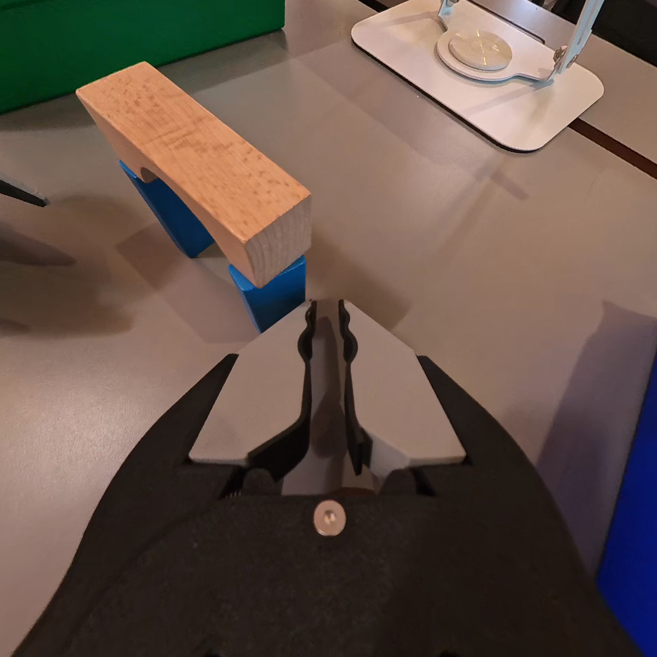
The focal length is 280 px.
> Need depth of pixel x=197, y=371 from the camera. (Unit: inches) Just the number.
6.1
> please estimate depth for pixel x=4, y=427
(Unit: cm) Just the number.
13.8
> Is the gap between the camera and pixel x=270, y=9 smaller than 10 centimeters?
Nope
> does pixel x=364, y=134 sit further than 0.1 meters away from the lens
Yep
